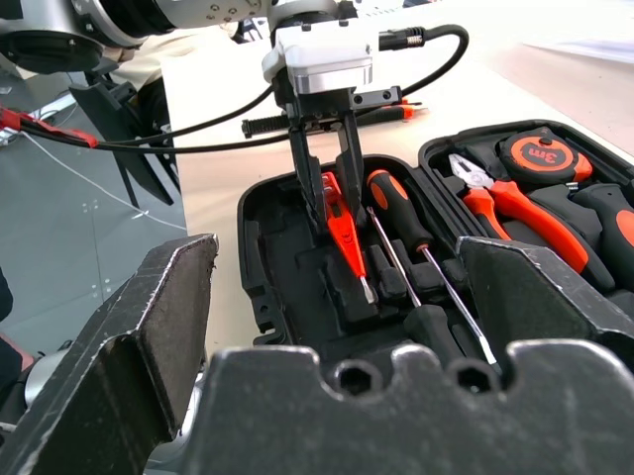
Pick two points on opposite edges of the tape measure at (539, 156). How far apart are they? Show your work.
Real size ≈ 6.3 cm
Edges: (500, 156), (584, 156)
Size in the image = 584 − 500 = 84 px
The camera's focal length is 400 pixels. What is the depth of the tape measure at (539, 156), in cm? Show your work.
Depth = focal length × real size ÷ size in the image = 400 × 6.3 ÷ 84 = 30.0 cm
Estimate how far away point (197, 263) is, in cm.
8.7
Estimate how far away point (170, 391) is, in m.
0.066
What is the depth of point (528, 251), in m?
0.074
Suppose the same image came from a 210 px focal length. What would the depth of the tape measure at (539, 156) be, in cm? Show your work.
Depth = focal length × real size ÷ size in the image = 210 × 6.3 ÷ 84 = 15.8 cm
